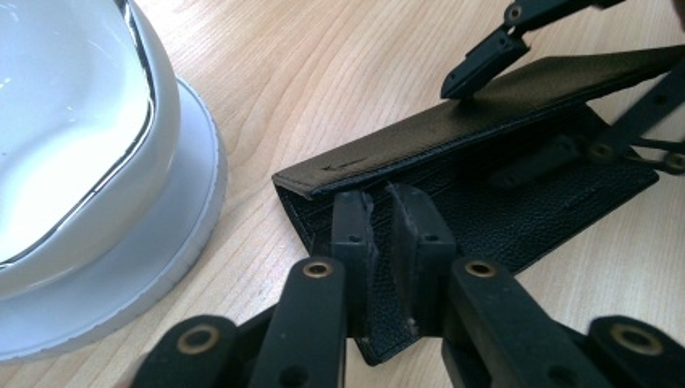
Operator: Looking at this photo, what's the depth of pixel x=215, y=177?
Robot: 7.0 in
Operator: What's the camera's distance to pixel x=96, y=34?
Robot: 6.1 in
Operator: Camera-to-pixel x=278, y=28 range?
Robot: 9.7 in
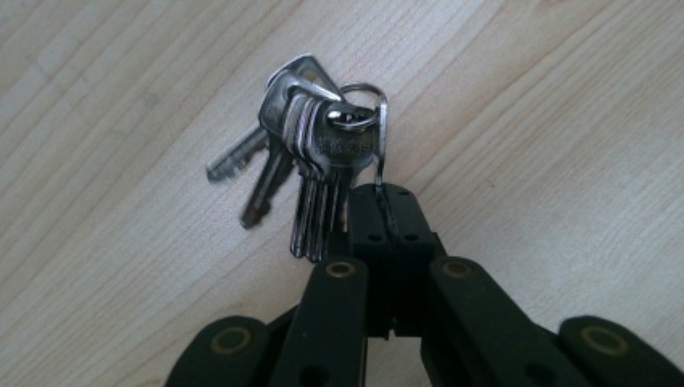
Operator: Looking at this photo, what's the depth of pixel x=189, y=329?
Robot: 4.7 in
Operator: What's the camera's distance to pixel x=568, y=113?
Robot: 4.5 in
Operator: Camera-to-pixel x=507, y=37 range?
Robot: 4.4 in
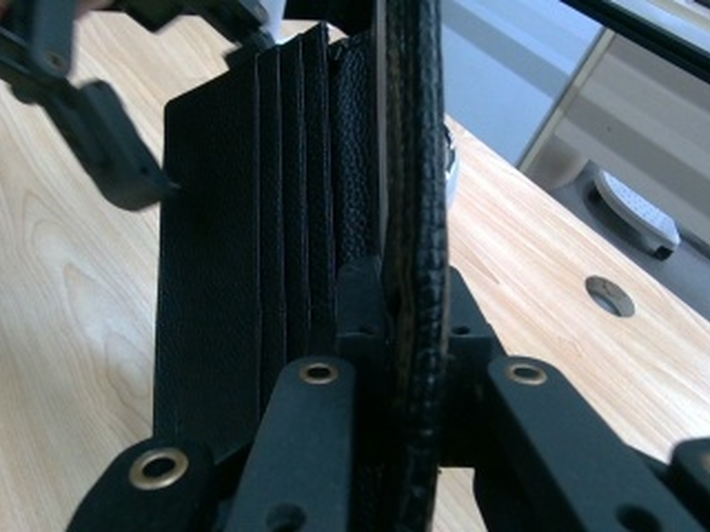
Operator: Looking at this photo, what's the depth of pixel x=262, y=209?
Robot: 6.8 in
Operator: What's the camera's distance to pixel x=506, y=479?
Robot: 2.7 in
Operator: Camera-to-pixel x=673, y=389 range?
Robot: 14.8 in
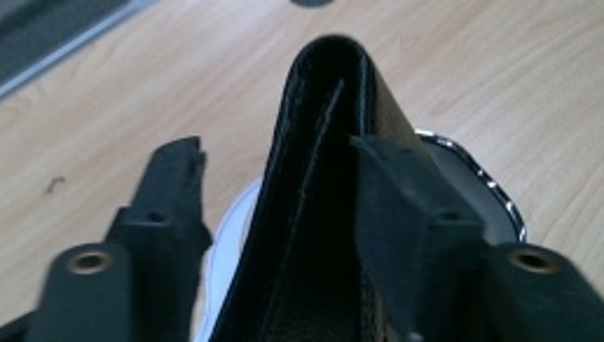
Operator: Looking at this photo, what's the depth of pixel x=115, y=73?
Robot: 15.7 in
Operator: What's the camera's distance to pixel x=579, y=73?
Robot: 15.9 in
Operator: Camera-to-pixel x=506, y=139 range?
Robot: 14.8 in
